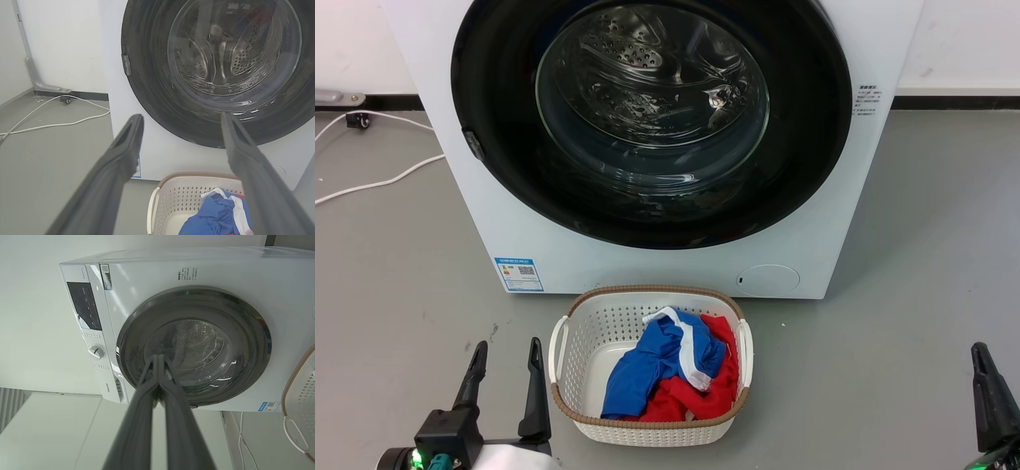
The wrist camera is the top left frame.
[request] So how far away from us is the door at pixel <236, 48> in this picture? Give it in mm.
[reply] 449
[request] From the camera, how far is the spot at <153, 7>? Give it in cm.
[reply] 38.1
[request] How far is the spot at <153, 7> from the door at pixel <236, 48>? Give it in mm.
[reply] 218
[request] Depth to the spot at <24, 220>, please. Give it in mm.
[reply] 642
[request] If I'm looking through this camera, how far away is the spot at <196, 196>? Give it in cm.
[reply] 58.9
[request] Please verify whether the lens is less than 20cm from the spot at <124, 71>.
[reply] No
